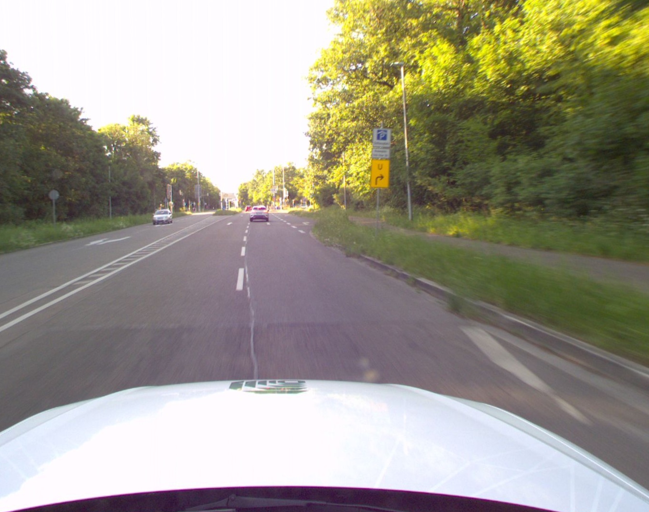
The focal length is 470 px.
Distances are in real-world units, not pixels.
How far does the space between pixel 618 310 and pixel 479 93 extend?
20590 mm

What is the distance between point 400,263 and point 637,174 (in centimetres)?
547

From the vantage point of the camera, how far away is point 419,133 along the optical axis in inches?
1067

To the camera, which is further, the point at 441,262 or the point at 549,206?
the point at 549,206

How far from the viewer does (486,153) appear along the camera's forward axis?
62.6 feet

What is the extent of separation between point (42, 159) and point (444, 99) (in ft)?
135

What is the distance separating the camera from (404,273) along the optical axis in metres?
10.1

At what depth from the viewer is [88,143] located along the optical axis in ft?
160

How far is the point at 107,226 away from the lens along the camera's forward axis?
35776 mm

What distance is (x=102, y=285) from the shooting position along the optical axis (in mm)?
8484

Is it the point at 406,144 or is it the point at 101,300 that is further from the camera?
the point at 406,144

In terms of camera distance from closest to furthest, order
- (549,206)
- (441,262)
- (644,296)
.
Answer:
(644,296), (441,262), (549,206)

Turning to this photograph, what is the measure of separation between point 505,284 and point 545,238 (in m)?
7.25

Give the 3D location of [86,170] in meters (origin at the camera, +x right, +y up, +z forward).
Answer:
(-23.18, 8.13, 41.77)

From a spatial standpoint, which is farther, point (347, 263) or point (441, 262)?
point (347, 263)

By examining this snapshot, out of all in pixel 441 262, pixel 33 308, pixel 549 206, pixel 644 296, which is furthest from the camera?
pixel 549 206

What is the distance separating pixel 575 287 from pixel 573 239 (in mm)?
7106

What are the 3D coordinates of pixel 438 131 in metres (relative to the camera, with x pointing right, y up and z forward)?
(5.60, 6.34, 24.06)

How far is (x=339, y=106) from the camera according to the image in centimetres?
3351

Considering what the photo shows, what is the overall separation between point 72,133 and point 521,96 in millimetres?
39189

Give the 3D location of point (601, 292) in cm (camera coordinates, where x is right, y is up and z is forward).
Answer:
(298, -35, 567)

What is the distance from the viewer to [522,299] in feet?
21.0

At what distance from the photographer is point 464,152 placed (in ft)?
72.4
